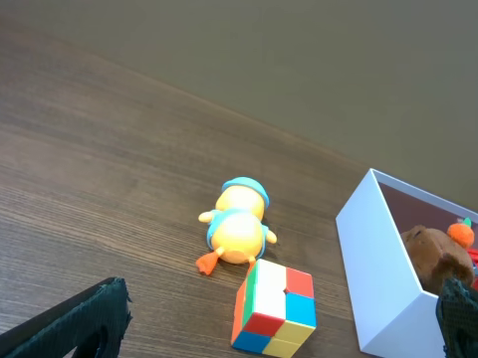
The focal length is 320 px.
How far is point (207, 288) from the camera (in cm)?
27.8
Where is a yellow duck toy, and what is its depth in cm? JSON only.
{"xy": [238, 235], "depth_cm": 29.2}
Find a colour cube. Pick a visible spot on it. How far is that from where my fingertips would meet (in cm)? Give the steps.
Where the fingertips would meet: pixel (281, 294), depth ≈ 9.5 cm
Colour cube: pixel (274, 322), depth ≈ 22.8 cm
Ahead = object depth - fingertip depth = 22.8 - 9.5 = 13.3 cm
Right of the fingertips ≈ -0.7 cm
Down from the fingertips ≈ 6.8 cm
Distance = √(ahead² + right² + down²) = √(13.3² + (-0.7)² + 6.8²) = 15.0 cm
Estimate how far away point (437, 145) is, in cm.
64.5
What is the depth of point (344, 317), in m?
0.316
